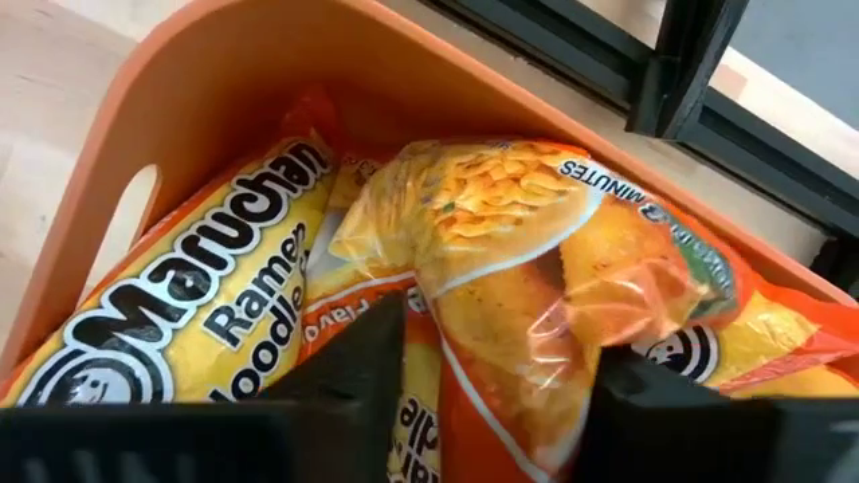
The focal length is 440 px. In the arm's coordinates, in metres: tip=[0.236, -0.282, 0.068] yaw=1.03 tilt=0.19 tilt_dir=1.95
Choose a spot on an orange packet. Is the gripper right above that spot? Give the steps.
Orange packet: at (524, 255)
Spot straight below the gripper: (468, 314)
Gap right in the image ~ 0.003 m
Gap up in the image ~ 0.022 m
Image right, in the arm's axes = (cos(yaw), sin(yaw)) = (cos(1.03), sin(1.03)) = (0.515, 0.857)
Image up, in the arm's axes = (-sin(yaw), cos(yaw)) = (-0.857, 0.515)
Move = gap right * image right + gap up * image up = 0.003 * (0.515, 0.857) + 0.022 * (-0.857, 0.515) = (-0.017, 0.014) m
Goal = tip + move = (0.236, -0.282) + (-0.017, 0.014) = (0.219, -0.268) m
Distance to move = sqrt((-0.017)**2 + 0.014**2) = 0.022 m
Lined up (within 0.02 m)? 0.022 >= 0.02, so no
